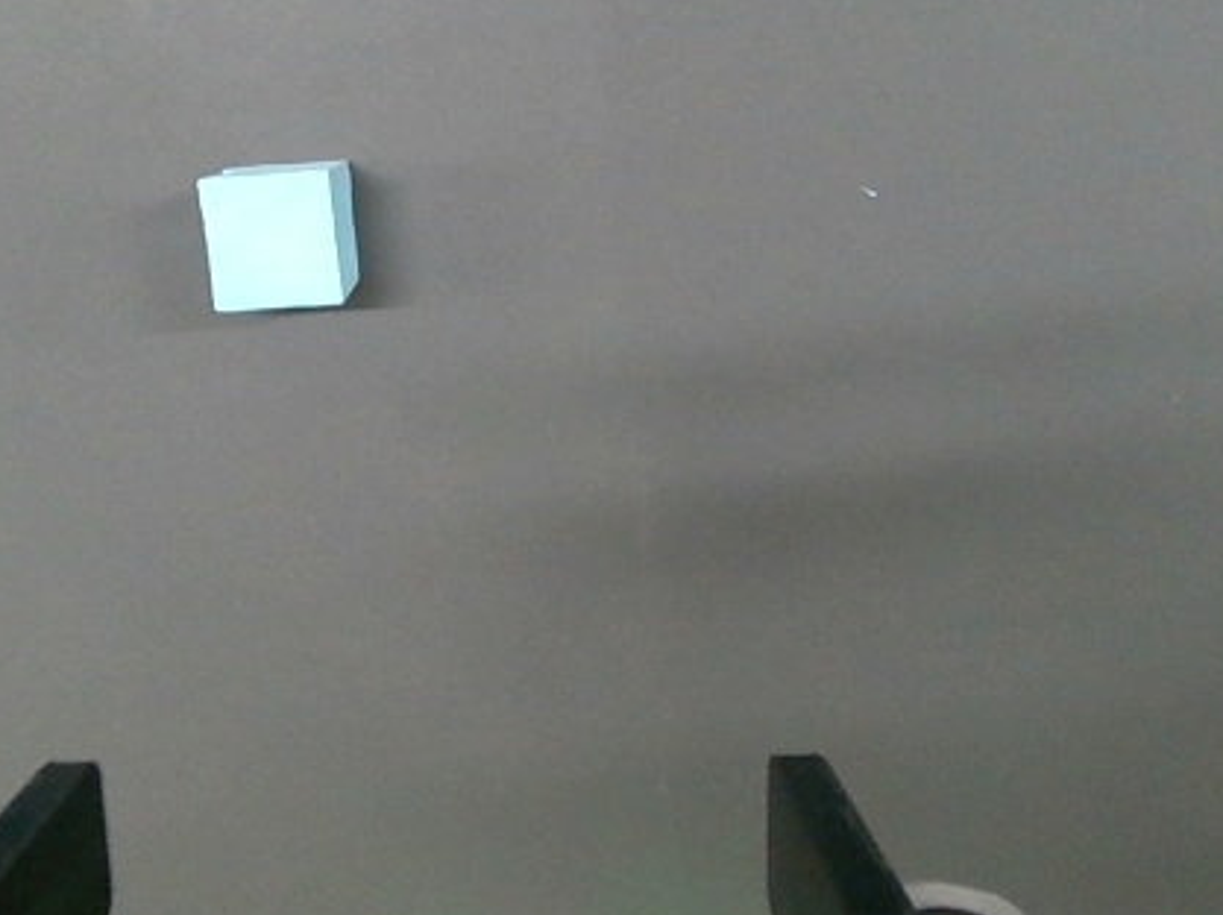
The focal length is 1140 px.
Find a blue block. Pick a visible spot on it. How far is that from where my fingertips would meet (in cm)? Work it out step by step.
Where the fingertips would meet: pixel (442, 832), depth ≈ 16.4 cm
Blue block: pixel (277, 239), depth ≈ 50.3 cm
Ahead = object depth - fingertip depth = 50.3 - 16.4 = 33.9 cm
Right of the fingertips ≈ -9.4 cm
Down from the fingertips ≈ -13.5 cm
Straight-line distance = √(ahead² + right² + down²) = √(33.9² + (-9.4)² + (-13.5)²) = 37.7 cm
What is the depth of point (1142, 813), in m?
0.651
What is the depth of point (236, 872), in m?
0.650
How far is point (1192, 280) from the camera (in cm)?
57.4
